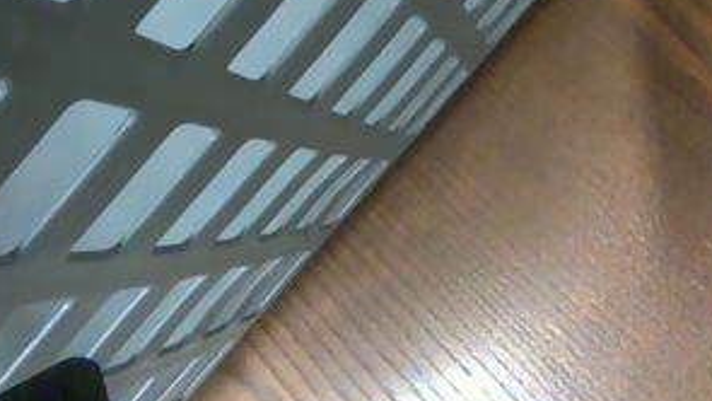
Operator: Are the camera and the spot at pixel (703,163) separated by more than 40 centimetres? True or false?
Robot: false
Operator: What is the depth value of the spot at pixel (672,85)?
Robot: approx. 25.6 centimetres
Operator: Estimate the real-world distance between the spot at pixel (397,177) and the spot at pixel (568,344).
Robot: approx. 8.5 centimetres
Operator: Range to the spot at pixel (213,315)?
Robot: approx. 21.7 centimetres
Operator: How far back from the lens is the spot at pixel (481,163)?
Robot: approx. 27.8 centimetres
